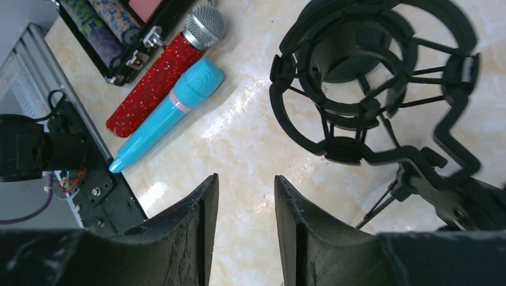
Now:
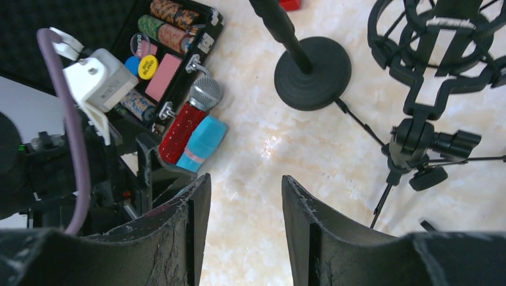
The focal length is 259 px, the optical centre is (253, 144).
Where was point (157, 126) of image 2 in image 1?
[139, 54]
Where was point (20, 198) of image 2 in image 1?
moved
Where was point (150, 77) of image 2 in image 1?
out of view
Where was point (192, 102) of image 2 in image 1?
[186, 36]
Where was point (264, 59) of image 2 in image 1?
[286, 0]
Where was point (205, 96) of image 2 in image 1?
[204, 33]
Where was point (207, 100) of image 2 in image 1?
[205, 38]
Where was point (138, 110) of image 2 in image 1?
[118, 28]
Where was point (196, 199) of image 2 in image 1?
on the gripper
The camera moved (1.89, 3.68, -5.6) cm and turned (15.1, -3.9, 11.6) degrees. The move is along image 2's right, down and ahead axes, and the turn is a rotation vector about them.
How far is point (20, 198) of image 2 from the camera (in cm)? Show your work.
In image 1: it moved, so can't triangulate
Depth by eye ≈ 20.2 cm
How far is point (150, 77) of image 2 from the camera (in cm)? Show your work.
In image 1: out of view, so can't triangulate
Depth by eye ≈ 50.8 cm
